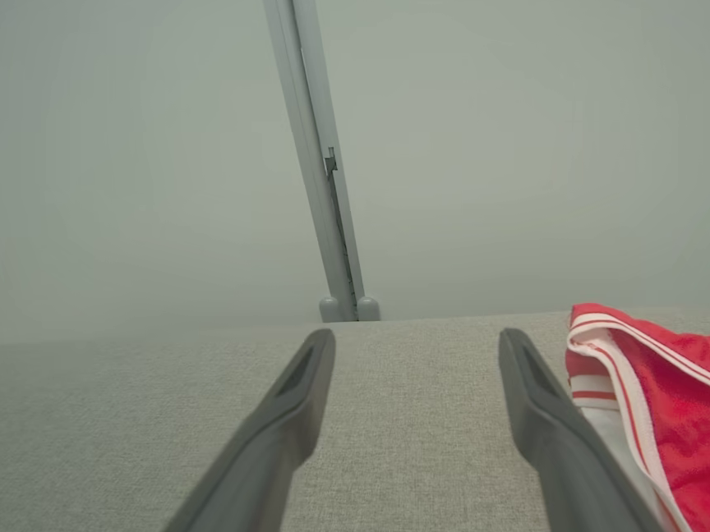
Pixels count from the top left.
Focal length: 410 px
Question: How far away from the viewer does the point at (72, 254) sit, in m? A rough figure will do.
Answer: ~0.85m

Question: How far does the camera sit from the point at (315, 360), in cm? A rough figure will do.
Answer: ~9cm

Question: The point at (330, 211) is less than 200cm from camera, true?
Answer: yes

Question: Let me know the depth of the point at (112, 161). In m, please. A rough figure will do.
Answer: ~0.75m

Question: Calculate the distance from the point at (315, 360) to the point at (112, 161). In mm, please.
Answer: ~794mm

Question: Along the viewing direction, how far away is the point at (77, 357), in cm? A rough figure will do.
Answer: ~46cm

